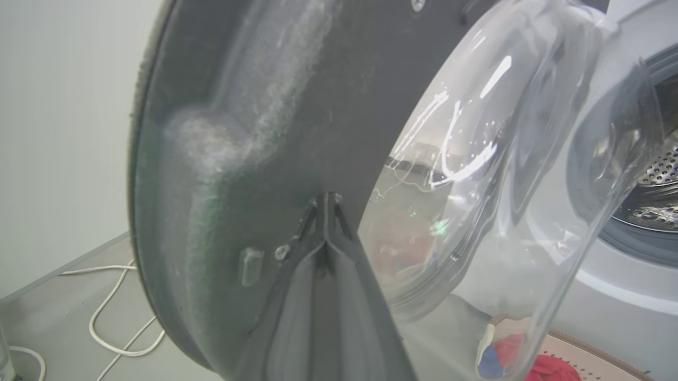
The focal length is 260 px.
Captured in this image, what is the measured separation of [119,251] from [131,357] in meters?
0.387

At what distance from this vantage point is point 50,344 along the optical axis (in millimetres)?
551

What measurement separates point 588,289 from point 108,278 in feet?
3.688

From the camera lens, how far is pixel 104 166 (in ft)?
2.429

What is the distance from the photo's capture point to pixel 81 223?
0.731 meters

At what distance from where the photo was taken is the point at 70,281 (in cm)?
69.6

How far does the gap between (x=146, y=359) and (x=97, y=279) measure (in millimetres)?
329

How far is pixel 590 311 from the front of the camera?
452 mm

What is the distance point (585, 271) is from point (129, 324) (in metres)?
0.965

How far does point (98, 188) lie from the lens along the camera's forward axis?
74.8cm

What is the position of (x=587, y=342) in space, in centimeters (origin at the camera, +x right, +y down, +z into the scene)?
(49.0, 31.0, 48.0)

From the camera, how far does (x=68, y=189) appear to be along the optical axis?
67.4cm

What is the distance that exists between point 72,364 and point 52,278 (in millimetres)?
319

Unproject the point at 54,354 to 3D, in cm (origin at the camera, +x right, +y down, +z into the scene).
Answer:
(-62.7, 38.0, 53.3)

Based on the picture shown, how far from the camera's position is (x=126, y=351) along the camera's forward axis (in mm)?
553

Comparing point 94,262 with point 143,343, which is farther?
point 94,262

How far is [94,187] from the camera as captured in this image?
0.734 meters

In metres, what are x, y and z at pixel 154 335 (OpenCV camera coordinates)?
(-0.417, 0.349, 0.581)

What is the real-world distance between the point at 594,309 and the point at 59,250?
127.4 cm
